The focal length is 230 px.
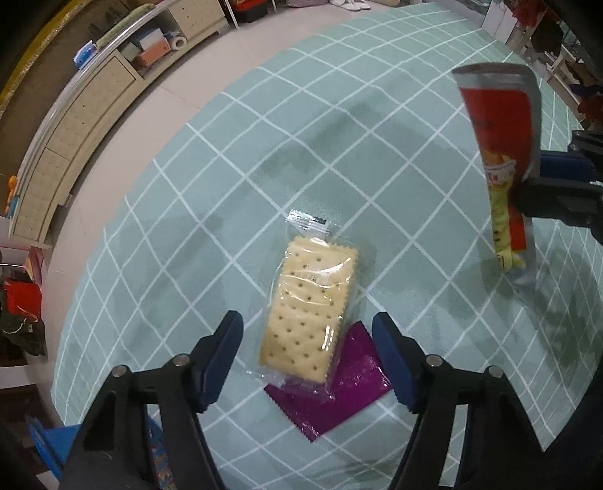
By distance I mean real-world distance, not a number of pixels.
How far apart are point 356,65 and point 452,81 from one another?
0.341 ft

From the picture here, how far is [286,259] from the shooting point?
0.426 feet

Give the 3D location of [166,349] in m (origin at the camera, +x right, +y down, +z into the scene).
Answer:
(-0.107, 0.075, 0.143)

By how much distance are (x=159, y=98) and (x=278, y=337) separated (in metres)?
1.215

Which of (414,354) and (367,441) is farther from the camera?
(367,441)

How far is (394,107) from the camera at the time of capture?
15.1cm

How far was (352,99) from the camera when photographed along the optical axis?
0.155 m

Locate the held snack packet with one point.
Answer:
(501, 132)

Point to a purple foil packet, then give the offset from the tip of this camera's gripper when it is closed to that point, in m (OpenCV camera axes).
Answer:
(351,388), offset (0.029, 0.050, -0.005)

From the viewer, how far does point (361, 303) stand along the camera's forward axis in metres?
0.135

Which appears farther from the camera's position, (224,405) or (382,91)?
(382,91)

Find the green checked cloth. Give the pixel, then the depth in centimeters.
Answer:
(339, 151), 14.9 centimeters

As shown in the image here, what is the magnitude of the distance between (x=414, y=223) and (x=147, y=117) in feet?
3.833

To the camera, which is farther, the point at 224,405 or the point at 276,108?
the point at 276,108

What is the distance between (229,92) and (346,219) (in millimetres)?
163

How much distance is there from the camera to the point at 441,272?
13.1 centimetres

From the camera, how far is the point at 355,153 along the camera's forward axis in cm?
14.8

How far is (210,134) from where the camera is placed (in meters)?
0.163

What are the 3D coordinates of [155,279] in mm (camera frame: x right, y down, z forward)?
(-115, 20, 151)

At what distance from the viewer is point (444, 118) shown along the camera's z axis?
145mm
